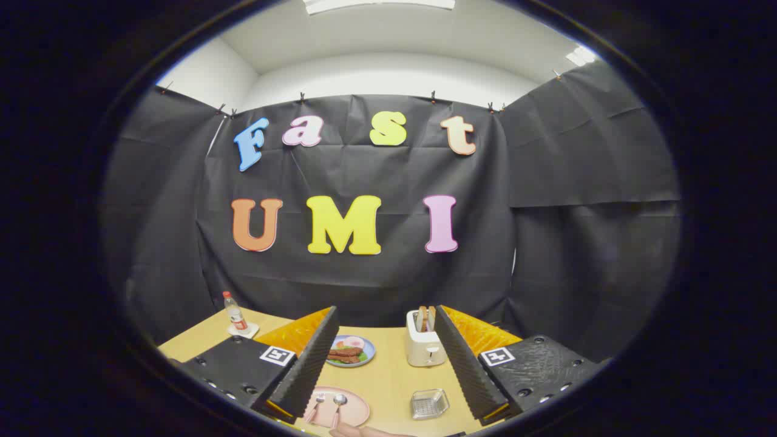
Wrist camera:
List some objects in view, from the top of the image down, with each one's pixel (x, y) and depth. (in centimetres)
colorful foam letter: [456, 127]; 94.9 cm
colorful foam letter: [388, 130]; 91.9 cm
colorful foam letter: [306, 132]; 87.5 cm
colorful foam letter: [251, 139]; 83.7 cm
black curtain: [402, 151]; 92.2 cm
colorful foam letter: [242, 208]; 81.5 cm
colorful foam letter: [359, 221]; 88.4 cm
colorful foam letter: [441, 240]; 90.6 cm
white toaster: [424, 349]; 43.9 cm

